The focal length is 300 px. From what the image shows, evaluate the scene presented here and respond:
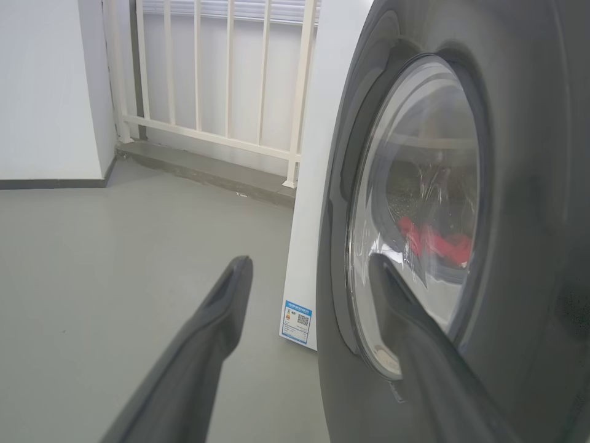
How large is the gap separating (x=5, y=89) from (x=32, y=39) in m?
0.24

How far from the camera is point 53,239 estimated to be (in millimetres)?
1055

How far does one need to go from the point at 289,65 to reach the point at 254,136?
359 mm

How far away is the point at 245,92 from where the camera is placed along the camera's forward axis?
1.44 meters

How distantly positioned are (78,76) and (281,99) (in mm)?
879

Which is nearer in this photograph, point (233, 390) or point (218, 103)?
point (233, 390)

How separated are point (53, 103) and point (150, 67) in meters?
0.47

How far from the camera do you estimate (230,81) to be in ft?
4.68

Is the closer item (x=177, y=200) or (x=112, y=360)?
(x=112, y=360)

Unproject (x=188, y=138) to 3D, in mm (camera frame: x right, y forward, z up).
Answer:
(-576, 1680, 447)

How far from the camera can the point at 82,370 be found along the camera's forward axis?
62.2 cm

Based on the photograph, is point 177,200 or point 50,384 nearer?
point 50,384

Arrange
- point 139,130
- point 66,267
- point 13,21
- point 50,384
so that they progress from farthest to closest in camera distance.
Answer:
point 139,130, point 13,21, point 66,267, point 50,384

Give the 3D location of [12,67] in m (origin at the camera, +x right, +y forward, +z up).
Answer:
(-1.159, 1.243, 0.632)

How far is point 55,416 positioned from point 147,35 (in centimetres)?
161.2

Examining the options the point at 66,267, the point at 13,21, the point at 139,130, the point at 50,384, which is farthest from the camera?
the point at 139,130

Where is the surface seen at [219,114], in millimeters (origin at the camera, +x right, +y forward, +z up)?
(-373, 1523, 525)

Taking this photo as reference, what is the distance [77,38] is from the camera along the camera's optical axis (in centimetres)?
127.1

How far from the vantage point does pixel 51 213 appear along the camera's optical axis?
1.23 m

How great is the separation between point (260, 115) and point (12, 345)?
118.6cm

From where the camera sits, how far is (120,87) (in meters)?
1.61

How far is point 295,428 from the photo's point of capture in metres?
0.56

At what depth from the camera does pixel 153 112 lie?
1649 mm
